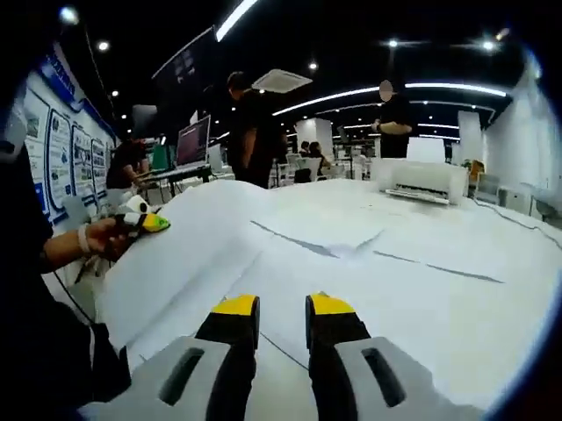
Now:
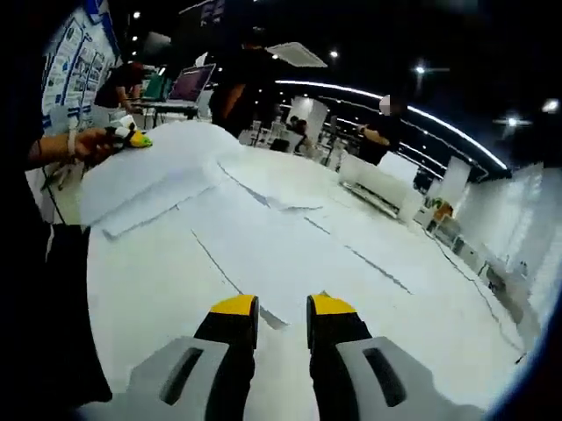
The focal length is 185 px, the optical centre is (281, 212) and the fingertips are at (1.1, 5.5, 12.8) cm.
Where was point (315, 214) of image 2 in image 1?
[381, 242]
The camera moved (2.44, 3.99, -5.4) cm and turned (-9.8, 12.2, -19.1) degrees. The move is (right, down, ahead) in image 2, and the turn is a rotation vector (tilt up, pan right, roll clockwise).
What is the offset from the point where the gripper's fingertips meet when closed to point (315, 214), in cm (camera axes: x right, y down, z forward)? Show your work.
In image 1: (381, 242)
Lens distortion: too large to triangulate
Estimated depth ≈ 37.5 cm
Right of the camera ≈ 7.0 cm
Down from the camera ≈ 0.3 cm
Offset = (right, down, depth) - fingertips = (7.0, 0.3, 37.5) - (1.1, 5.5, 12.8) = (5.9, -5.2, 24.7) cm
Between the fingers? no
